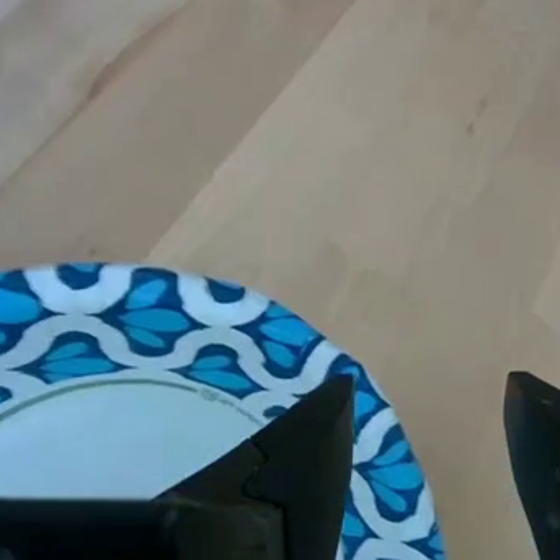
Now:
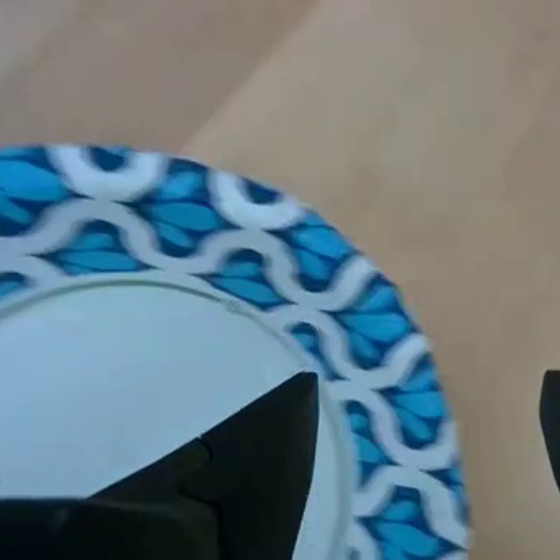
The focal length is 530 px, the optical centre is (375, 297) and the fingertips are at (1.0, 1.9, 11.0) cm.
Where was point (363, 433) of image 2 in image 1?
[346, 508]
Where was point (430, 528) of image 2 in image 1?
out of view
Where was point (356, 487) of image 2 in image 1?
out of view
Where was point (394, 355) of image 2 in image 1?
[366, 431]
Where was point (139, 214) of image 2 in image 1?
[112, 323]
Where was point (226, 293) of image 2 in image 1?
[201, 383]
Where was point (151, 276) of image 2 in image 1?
[128, 375]
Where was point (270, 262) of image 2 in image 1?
[240, 354]
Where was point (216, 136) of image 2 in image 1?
[182, 234]
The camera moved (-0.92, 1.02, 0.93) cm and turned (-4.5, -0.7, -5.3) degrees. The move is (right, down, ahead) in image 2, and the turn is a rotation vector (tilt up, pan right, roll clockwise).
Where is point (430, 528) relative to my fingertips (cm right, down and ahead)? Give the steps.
Match in image 1: out of view, so can't triangulate
Depth: about 15.1 cm
Right of the camera = (x - centre x) * depth / focal length = (430 - 375) * 15.1 / 530 = 1.6 cm
Down from the camera = (y - centre y) * depth / focal length = (528 - 297) * 15.1 / 530 = 6.6 cm
Offset = (right, down, depth) - fingertips = (1.6, 6.6, 15.1) - (1.0, 1.9, 11.0) = (0.6, 4.7, 4.1) cm
Between the fingers? no
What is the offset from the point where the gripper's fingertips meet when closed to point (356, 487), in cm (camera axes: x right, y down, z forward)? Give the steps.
Match in image 1: out of view, so can't triangulate
Depth: about 16.0 cm
Right of the camera = (x - centre x) * depth / focal length = (356 - 375) * 16.0 / 530 = -0.6 cm
Down from the camera = (y - centre y) * depth / focal length = (487 - 297) * 16.0 / 530 = 5.7 cm
Offset = (right, down, depth) - fingertips = (-0.6, 5.7, 16.0) - (1.0, 1.9, 11.0) = (-1.6, 3.8, 5.0) cm
Between the fingers? no
